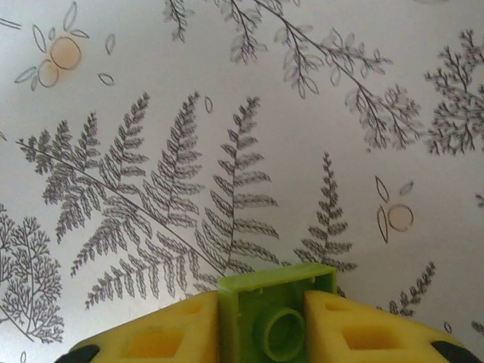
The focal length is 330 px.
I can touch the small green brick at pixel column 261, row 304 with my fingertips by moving 0.1 cm to the left, 0.5 cm up and 0.4 cm back.
